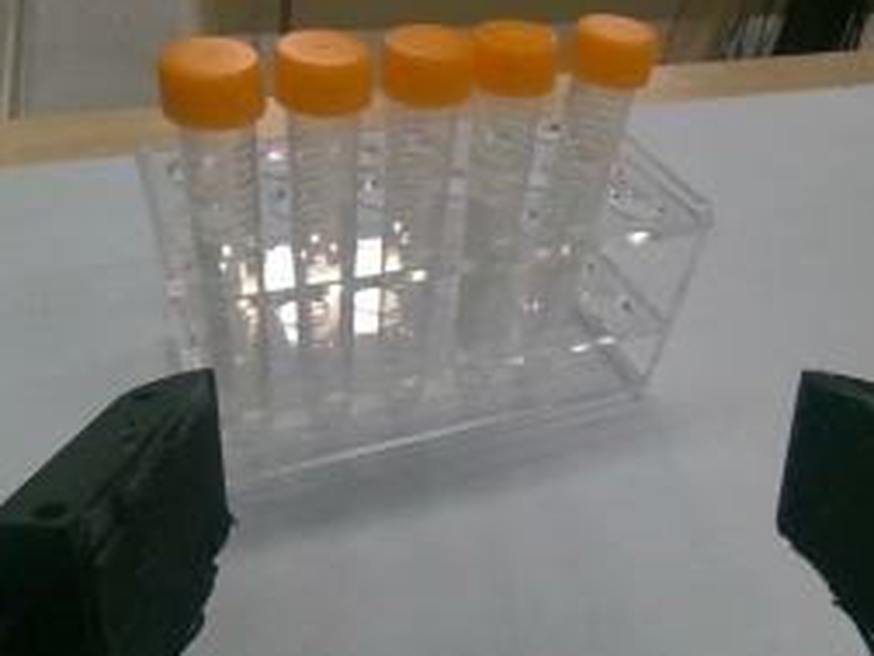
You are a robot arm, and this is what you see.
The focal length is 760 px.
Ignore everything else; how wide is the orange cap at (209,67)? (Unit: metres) Probably around 0.020 m.
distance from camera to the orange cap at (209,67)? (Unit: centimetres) That's 14.6 cm.
